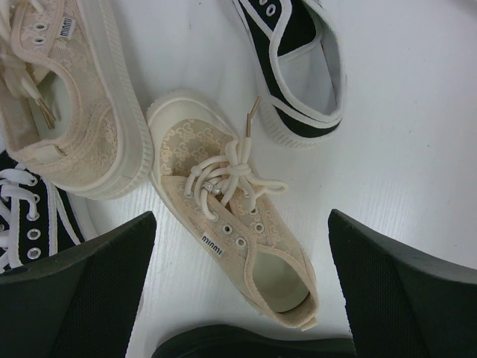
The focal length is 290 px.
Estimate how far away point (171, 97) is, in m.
0.257
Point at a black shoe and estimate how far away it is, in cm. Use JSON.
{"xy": [219, 341], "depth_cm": 29.9}
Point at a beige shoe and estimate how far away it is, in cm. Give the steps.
Position in the image: (204, 179)
Opposite edges: (158, 100), (316, 321)
Size in pixels = sqrt((316 - 158)^2 + (321 - 100)^2) = 272 px
True size ≈ 23.3 cm
Distance = focal length * true size / size in pixels = 290 * 23.3 / 272 = 24.8 cm
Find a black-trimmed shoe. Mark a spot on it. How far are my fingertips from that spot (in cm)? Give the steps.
Where the fingertips would meet: at (239, 216), depth ≈ 14.9 cm
Black-trimmed shoe: at (300, 76), depth ≈ 29.6 cm
Forward = object depth - fingertip depth = 29.6 - 14.9 = 14.7 cm
Right of the fingertips ≈ 6.1 cm
Down from the fingertips ≈ -12.4 cm
Total distance = sqrt(forward^2 + right^2 + down^2) = sqrt(14.7^2 + 6.1^2 + (-12.4)^2) = 20.2 cm
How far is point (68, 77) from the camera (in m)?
0.190
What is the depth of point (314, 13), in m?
0.255
